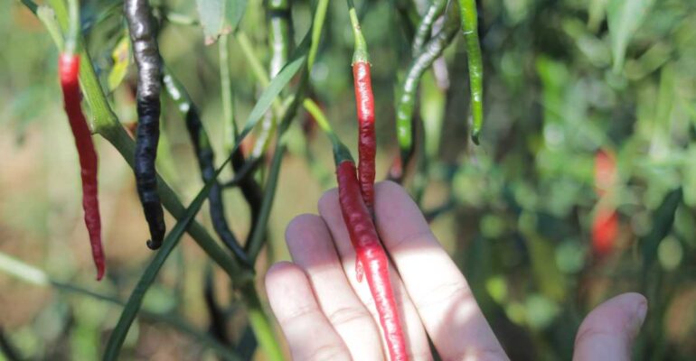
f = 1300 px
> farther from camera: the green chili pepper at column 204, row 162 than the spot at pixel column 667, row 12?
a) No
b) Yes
a
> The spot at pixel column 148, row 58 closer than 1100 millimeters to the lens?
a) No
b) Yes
b
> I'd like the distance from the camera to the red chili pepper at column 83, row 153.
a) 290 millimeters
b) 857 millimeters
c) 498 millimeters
c
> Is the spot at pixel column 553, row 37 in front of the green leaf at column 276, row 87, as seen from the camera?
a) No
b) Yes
a
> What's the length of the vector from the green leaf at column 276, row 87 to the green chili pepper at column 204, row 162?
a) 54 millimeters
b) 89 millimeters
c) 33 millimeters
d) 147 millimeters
b
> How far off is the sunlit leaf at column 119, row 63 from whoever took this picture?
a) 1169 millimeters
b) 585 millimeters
b
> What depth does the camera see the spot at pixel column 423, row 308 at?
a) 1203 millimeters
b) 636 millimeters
b
